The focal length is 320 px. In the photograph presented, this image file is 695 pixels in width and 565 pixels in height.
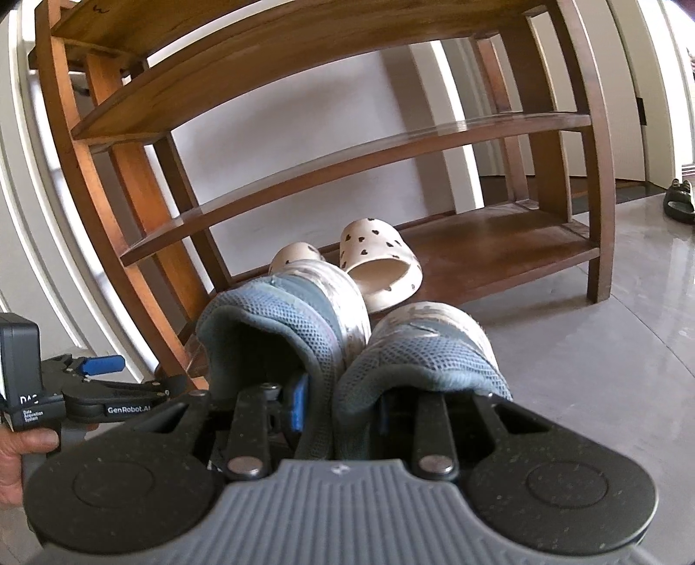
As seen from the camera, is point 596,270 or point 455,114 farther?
point 455,114

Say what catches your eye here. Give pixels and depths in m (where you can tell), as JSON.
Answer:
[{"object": "rack", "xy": [304, 174], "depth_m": 0.332}, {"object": "dark sandal", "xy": [680, 202]}]

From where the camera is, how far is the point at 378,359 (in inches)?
3.55

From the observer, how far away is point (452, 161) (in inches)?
24.74

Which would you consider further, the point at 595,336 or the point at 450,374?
the point at 595,336

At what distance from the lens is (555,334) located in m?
0.397

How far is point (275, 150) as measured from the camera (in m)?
0.644

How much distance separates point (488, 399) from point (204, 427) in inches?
2.93

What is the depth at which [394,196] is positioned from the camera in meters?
0.691

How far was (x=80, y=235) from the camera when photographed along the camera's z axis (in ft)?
1.218

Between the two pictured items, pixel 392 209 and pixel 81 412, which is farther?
pixel 392 209

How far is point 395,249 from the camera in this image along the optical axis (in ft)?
1.324

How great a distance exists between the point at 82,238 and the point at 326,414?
0.497 metres

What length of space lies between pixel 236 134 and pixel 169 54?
27.8cm

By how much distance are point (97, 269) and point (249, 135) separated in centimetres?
41.8

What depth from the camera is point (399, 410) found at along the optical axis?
8.7cm

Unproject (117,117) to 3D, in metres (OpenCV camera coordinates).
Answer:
(-0.296, -0.230, 0.299)

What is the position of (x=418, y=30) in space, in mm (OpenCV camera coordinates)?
(109, -397, 361)
